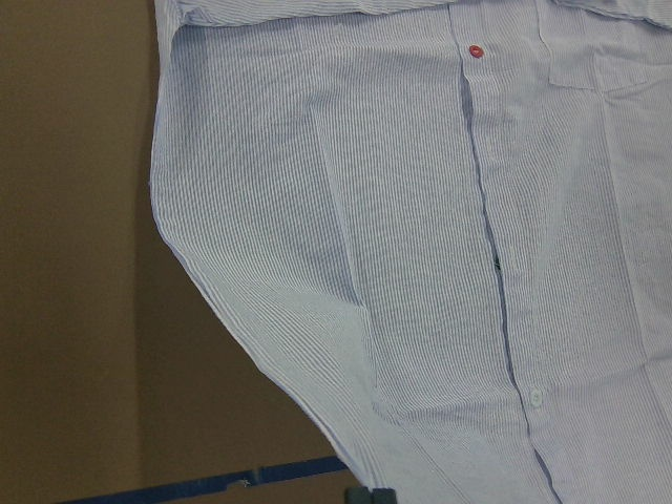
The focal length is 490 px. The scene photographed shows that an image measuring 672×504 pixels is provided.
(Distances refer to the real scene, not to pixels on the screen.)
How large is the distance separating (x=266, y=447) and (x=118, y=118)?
0.818 ft

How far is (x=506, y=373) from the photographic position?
370 mm

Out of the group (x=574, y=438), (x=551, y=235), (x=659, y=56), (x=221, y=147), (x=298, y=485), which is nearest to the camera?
(x=298, y=485)

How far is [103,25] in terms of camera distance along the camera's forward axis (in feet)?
1.157

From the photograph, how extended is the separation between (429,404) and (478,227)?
0.143 metres

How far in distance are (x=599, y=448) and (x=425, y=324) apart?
169 millimetres

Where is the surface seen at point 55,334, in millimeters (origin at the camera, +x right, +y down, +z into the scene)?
(-178, 50, 309)

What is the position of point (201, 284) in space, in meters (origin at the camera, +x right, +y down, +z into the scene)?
(-0.082, 0.018, 0.296)

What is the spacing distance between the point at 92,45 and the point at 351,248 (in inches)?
9.27

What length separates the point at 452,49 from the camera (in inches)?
16.31

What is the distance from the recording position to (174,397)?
31.8 centimetres

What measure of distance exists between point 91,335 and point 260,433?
0.127m

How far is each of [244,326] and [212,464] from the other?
119 mm

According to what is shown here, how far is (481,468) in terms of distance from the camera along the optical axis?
34.6 centimetres

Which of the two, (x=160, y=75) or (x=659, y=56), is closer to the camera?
(x=160, y=75)

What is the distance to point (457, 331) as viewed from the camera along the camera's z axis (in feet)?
1.207

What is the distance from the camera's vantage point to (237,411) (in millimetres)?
325

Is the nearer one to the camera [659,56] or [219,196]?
[219,196]

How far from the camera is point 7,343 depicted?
0.302 meters

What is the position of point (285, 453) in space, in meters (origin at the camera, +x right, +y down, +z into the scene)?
(-0.034, 0.133, 0.327)

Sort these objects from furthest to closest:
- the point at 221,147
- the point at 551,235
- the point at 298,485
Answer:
the point at 551,235 > the point at 221,147 > the point at 298,485

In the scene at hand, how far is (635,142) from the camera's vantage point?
1.463 feet

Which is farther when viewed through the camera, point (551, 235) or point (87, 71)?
point (551, 235)
